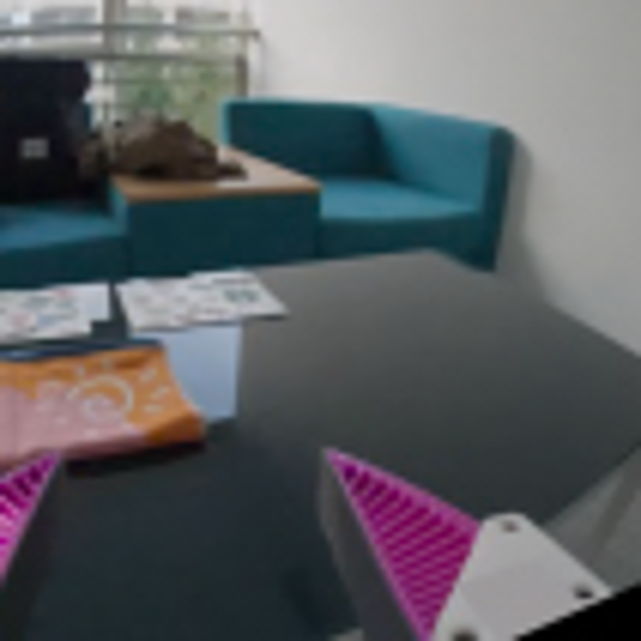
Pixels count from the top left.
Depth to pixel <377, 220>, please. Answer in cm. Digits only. 134.5
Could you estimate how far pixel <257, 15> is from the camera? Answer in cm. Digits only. 280.2
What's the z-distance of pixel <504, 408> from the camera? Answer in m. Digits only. 0.558
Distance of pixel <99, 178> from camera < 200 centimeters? yes
